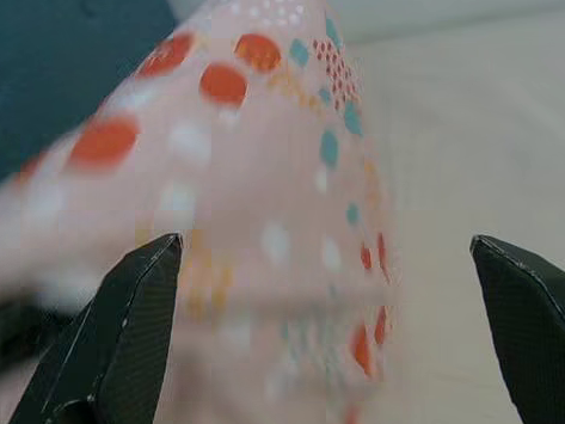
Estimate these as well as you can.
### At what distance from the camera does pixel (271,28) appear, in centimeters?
25.1 centimeters

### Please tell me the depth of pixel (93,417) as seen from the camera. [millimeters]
68 millimeters

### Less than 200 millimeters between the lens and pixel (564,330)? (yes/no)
yes

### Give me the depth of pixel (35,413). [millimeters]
66 millimeters

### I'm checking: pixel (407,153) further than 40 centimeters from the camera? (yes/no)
yes

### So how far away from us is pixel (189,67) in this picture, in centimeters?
22.1 centimeters

